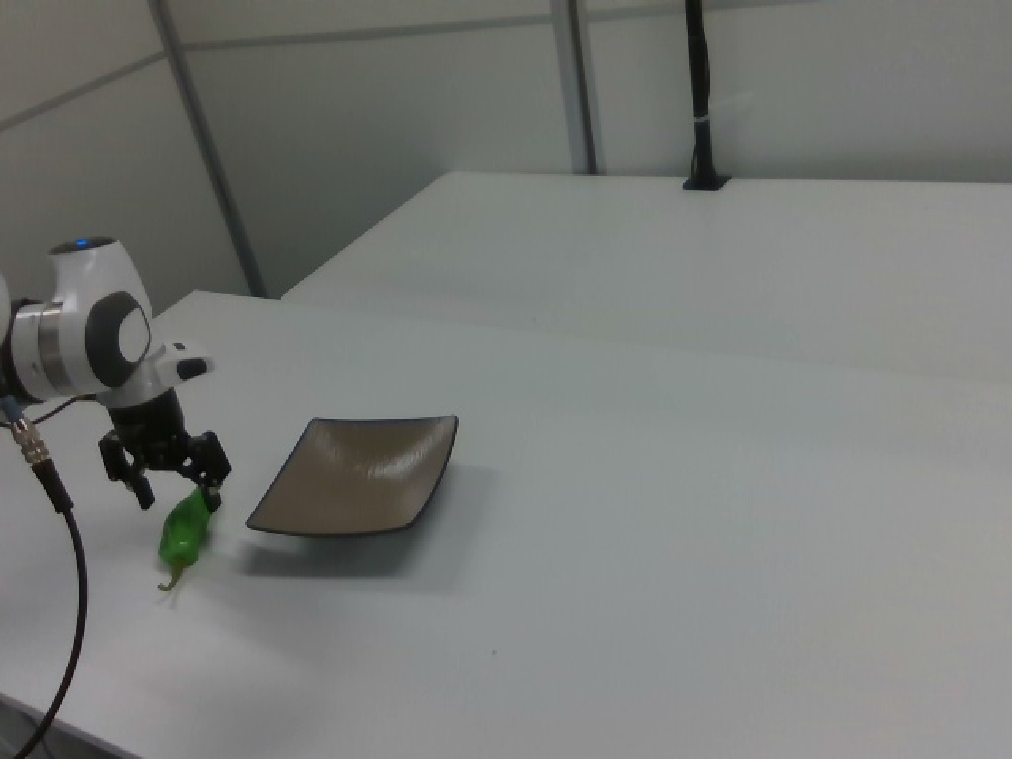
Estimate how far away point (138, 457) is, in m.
1.123
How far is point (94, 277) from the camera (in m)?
0.968
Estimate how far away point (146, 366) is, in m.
1.047
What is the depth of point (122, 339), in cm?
95.2
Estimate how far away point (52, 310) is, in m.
0.935
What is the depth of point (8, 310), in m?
0.750
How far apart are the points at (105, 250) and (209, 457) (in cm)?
26.5
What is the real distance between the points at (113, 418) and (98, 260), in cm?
19.6
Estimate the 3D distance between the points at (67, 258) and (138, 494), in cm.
32.7
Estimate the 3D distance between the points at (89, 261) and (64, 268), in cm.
2.5
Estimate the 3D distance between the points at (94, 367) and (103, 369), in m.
0.010
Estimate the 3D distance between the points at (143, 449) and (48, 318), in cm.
24.2
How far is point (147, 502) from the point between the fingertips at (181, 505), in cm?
4.4
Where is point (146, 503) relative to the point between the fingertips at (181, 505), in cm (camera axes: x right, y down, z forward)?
-4.4, -0.2, 0.3
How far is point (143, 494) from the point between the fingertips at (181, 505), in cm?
4.8
